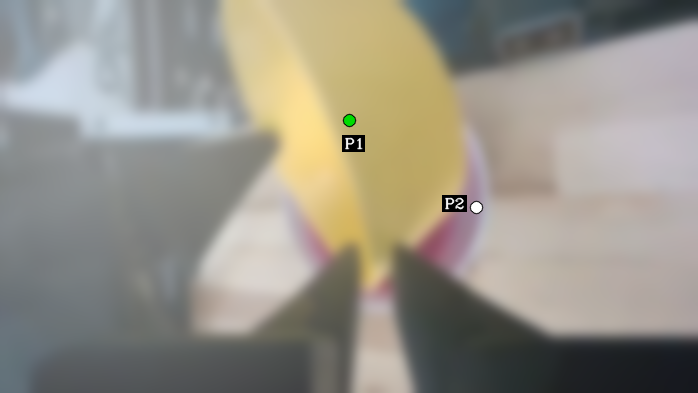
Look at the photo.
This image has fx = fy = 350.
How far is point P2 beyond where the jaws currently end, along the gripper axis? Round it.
around 4 in
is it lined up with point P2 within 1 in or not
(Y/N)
N
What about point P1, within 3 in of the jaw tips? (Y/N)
Y
